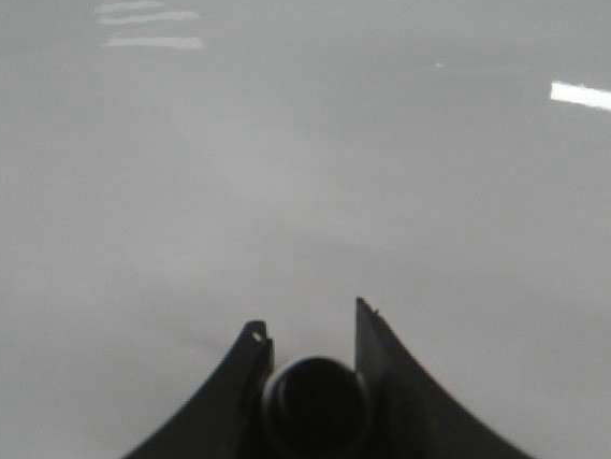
(1) What is the distance between the camera and the surface at (345, 355)? Round it.
Solution: Its depth is about 4 in.
(2) What depth would a depth sensor at the camera report for the surface at (562, 396)? Round it.
Solution: The surface at (562, 396) sits about 7 in away.
(3) How far away does the surface at (274, 417) sit from the point where this was shot? Round it.
Solution: The depth is 3 in.
(4) If you measured from the camera, would the surface at (359, 386) or the surface at (97, 258) be closer?
Solution: That would be the surface at (359, 386).
(5) Give me the depth of the surface at (494, 276). Round it.
Solution: The depth is 7 in.
(6) Is the surface at (505, 429) more than 15 in from where the picture was taken? Write 1 for yes and 0 for no.
Solution: 0
